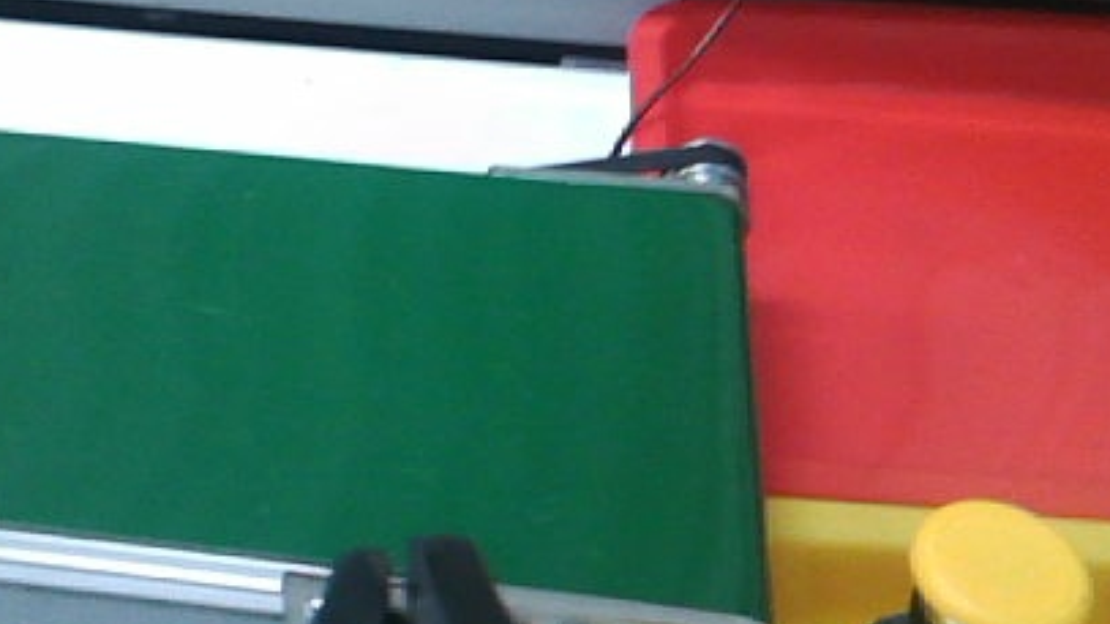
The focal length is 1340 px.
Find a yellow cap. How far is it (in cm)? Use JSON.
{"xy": [1005, 587], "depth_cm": 29.6}
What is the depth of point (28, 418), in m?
0.342
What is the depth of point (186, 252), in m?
0.386
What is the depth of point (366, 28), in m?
0.589
